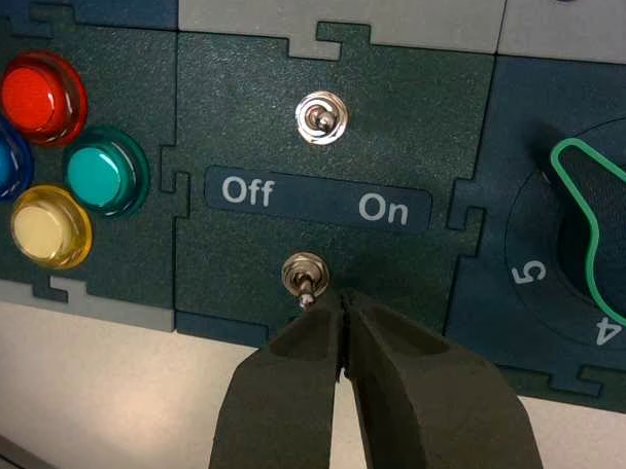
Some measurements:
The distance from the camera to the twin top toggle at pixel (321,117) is 13.9 cm.
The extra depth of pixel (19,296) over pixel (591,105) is 5.5 cm.
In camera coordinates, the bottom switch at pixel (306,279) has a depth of 15.2 cm.
